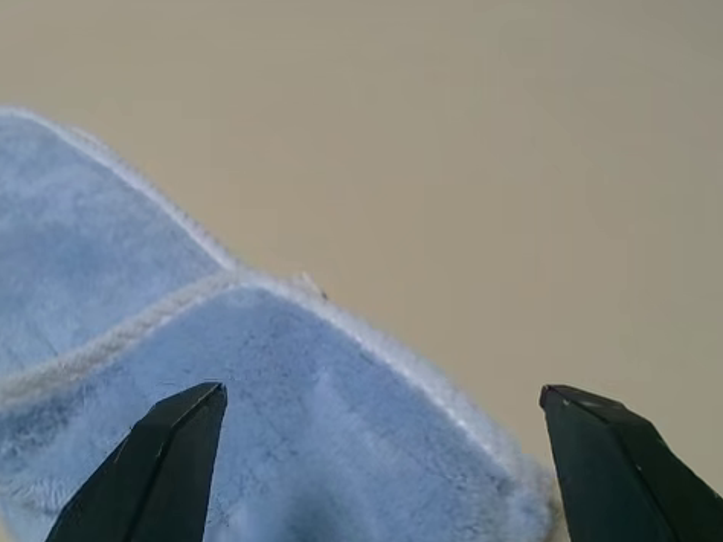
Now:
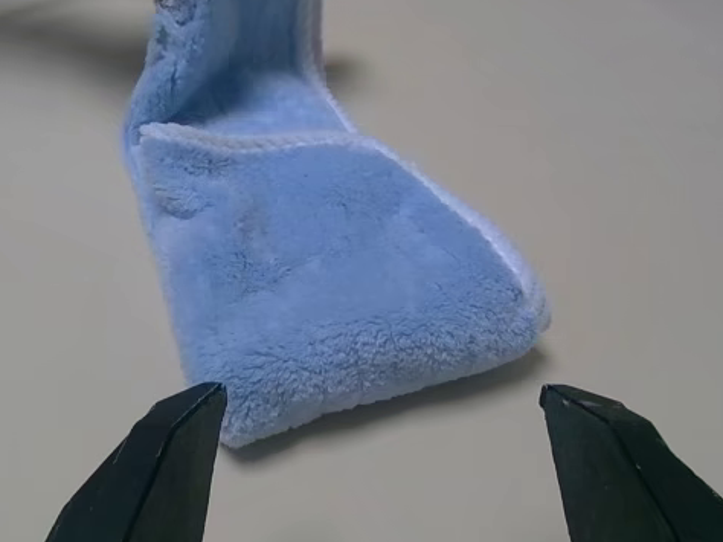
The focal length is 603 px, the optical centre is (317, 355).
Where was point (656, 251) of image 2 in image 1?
[478, 231]
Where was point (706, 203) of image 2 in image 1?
[519, 155]
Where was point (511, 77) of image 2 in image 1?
[288, 69]
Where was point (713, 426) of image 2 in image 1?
hidden
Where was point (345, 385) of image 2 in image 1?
out of view
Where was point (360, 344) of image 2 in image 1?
hidden
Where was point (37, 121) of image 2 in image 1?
out of view
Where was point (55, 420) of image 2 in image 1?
out of view
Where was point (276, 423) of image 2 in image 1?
out of view
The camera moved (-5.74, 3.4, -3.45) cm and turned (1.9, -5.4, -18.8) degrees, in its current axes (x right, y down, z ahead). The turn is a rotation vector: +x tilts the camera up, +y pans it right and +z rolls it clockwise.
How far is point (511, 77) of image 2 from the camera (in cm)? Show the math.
In image 1: (288, 69)
Lens distortion: small
Without the rotation = (288, 69) rotated by (-1.9, 5.4, 18.8) degrees = (434, 106)
Disparity in x = 434 − 511 = -77 px
Pixels from centre = 434 − 317 = 117 px
Depth = (focal length × move right − pixels from centre × move ahead) / disparity = (603 × (-5.74) − 117 × (-3.45)) / (-77) = (-3461.22 − (-403.65)) / (-77) = -3057.57 / (-77) = 39.7 cm
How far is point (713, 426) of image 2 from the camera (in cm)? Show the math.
In image 1: hidden, so can't triangulate
Estimated depth ≈ 21.8 cm
